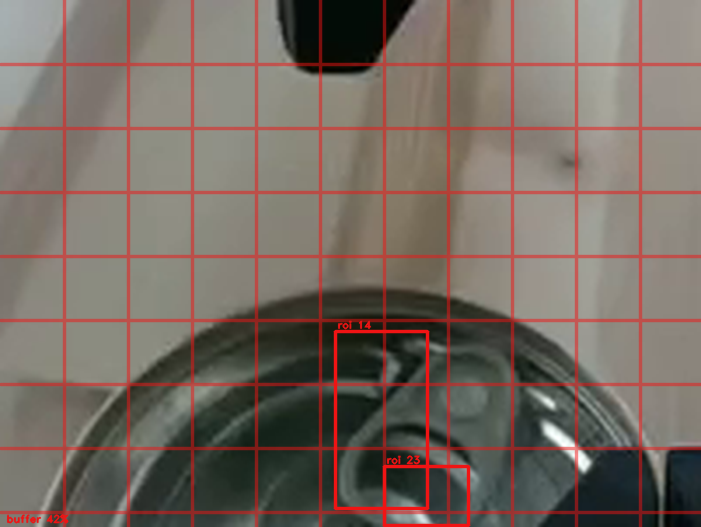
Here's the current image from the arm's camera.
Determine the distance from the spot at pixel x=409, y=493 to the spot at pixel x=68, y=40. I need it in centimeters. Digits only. 17.2
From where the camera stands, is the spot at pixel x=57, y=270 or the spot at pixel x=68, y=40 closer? spot at pixel x=57, y=270
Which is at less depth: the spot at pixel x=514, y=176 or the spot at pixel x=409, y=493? spot at pixel x=409, y=493
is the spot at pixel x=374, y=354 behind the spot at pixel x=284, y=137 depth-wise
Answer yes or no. No
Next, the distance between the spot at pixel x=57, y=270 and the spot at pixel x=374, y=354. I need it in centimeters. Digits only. 9.9
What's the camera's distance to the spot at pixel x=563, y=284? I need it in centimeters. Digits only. 23.0
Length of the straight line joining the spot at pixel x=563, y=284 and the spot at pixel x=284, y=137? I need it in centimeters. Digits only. 7.2
